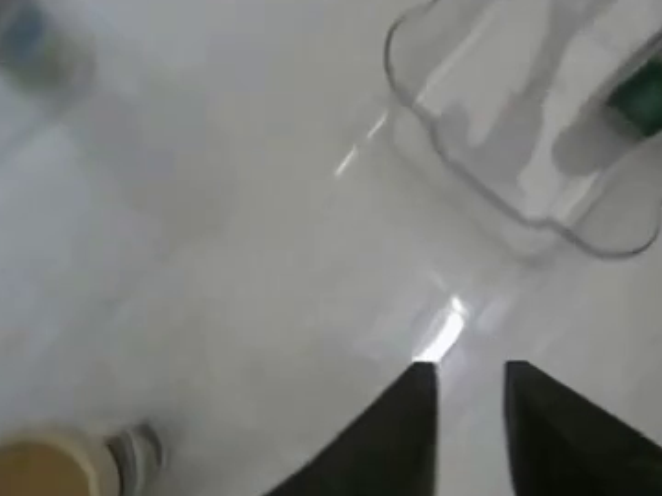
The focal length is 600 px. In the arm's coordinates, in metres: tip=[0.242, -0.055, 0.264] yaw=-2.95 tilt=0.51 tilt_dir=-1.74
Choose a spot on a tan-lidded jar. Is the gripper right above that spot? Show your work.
Tan-lidded jar: pixel (32, 471)
Spot straight below the gripper: (353, 365)
Gap right in the picture ~ -0.140 m
Gap up in the picture ~ -0.041 m
Picture right, in the arm's axes = (cos(yaw), sin(yaw)) = (cos(-2.95), sin(-2.95)) = (-0.982, -0.190)
Picture up, in the arm's axes = (-sin(yaw), cos(yaw)) = (0.190, -0.982)
Move = gap right * picture right + gap up * picture up = -0.140 * (-0.982, -0.190) + (-0.041) * (0.190, -0.982) = (0.130, 0.067) m
Goal = tip + move = (0.242, -0.055) + (0.130, 0.067) = (0.372, 0.012) m
Length of the move = sqrt(0.130**2 + 0.067**2) = 0.146 m
Lined up (within 0.02 m)? 0.146 >= 0.02, so no
